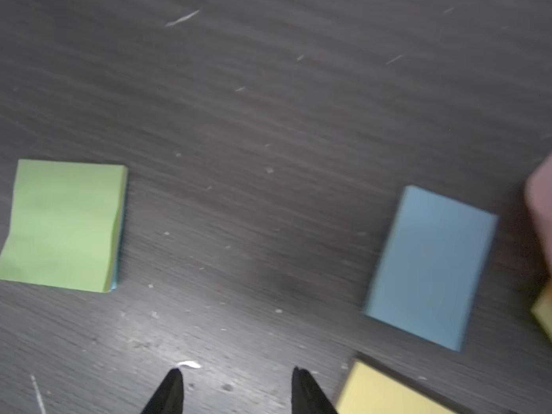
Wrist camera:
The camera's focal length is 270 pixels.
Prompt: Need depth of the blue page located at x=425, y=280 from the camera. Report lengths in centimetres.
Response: 15.4 cm

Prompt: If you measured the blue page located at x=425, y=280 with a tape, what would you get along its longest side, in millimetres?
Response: 77 mm

